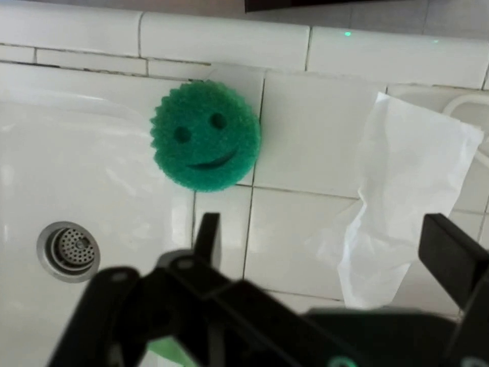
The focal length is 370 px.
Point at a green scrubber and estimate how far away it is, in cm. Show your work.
Location: (206, 124)
Opposite edges: (166, 96), (242, 177)
Size in the image = sqrt((242 - 166)**2 + (177 - 96)**2) = 111 px
Real size ~ 9.5 cm
Depth = focal length * real size / size in the image = 370 * 9.5 / 111 = 31.7 cm
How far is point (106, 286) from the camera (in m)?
0.103
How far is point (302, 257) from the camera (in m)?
0.383
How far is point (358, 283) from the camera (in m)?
0.372
